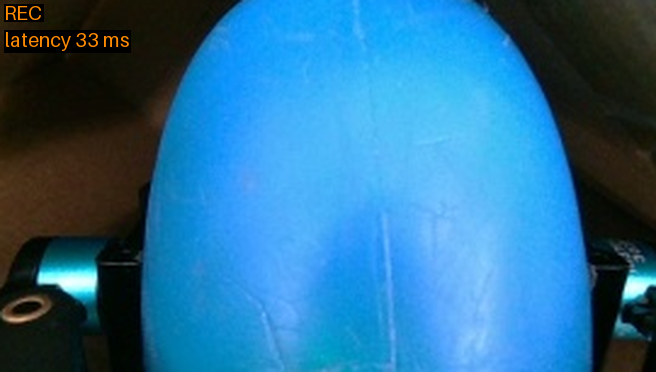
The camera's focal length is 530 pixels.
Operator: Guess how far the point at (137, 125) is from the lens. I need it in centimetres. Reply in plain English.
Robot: The point at (137, 125) lies at roughly 18.9 centimeters from the camera.
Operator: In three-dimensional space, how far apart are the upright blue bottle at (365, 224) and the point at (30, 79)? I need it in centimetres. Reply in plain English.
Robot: The distance separating the upright blue bottle at (365, 224) and the point at (30, 79) is roughly 13.1 centimeters.
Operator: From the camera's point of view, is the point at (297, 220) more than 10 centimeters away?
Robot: no
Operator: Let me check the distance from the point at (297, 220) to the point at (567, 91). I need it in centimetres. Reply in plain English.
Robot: The segment joining the point at (297, 220) and the point at (567, 91) has a length of 5.0 centimeters.
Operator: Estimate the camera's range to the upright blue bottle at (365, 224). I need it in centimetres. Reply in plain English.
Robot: The depth of the upright blue bottle at (365, 224) is 6.5 centimeters.
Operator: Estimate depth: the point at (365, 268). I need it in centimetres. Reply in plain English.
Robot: As far as I can tell, the point at (365, 268) is 6.4 centimeters from the camera.
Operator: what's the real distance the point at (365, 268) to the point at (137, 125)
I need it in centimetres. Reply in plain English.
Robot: The straight-line distance between the point at (365, 268) and the point at (137, 125) is 14.9 centimeters.
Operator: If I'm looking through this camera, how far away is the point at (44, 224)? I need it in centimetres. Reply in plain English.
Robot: The range from the camera to the point at (44, 224) is 10.8 centimeters.
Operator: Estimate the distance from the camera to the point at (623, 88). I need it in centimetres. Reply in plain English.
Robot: The distance between the lens and the point at (623, 88) is 7.8 centimeters.
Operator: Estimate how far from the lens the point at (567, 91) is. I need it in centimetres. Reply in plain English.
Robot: The distance between the lens and the point at (567, 91) is 8.6 centimeters.
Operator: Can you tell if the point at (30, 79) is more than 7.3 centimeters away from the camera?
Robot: yes
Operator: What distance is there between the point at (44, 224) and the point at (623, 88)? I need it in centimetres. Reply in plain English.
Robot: The distance from the point at (44, 224) to the point at (623, 88) is 10.8 centimeters.
